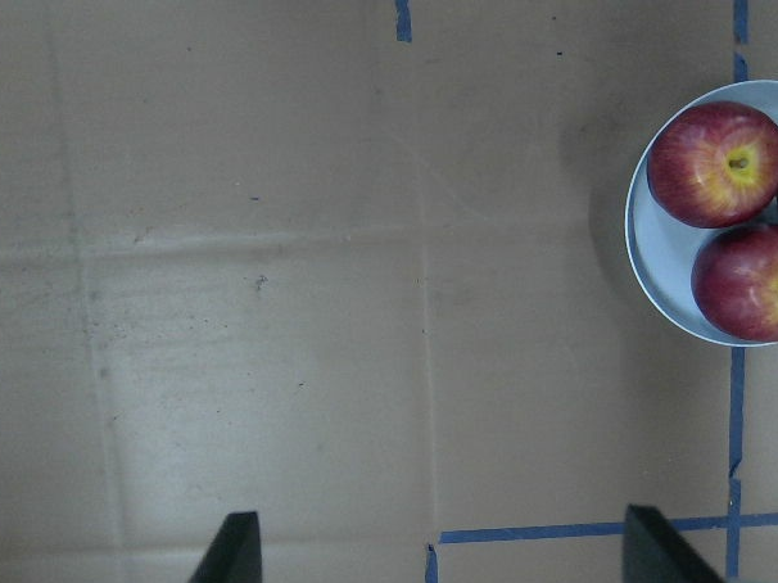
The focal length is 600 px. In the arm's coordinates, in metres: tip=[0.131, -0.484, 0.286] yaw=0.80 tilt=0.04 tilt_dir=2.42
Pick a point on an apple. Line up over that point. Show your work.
Apple: at (718, 161)
Going straight down, the gripper lands at: (414, 362)
Error right in the image ~ 0.182 m
Error up in the image ~ 0.130 m
Image right, in the arm's axes = (cos(yaw), sin(yaw)) = (cos(0.80), sin(0.80)) = (0.697, 0.717)
Image up, in the arm's axes = (-sin(yaw), cos(yaw)) = (-0.717, 0.697)
Move = error right * image right + error up * image up = 0.182 * (0.697, 0.717) + 0.130 * (-0.717, 0.697) = (0.034, 0.221) m
New position = tip + move = (0.131, -0.484) + (0.034, 0.221) = (0.165, -0.263) m
Distance to move = sqrt(0.034**2 + 0.221**2) = 0.224 m
Lined up to begin with (within 0.02 m)? 0.224 >= 0.02, so no
